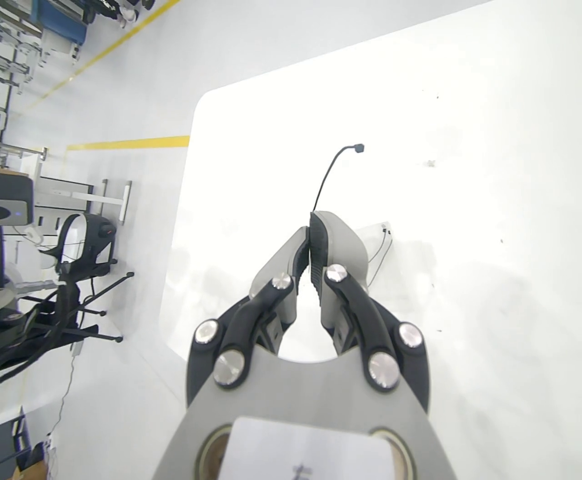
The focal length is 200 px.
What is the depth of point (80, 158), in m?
2.983
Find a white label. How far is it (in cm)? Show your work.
Position in the image: (261, 449)
Endpoints: (227, 448), (390, 448)
Size in pixels = 390 - 227 = 163 px
Real size ~ 3.7 cm
Depth = focal length * real size / size in pixels = 200 * 3.7 / 163 = 4.5 cm
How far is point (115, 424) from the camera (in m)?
1.913
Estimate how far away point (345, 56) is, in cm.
30.6
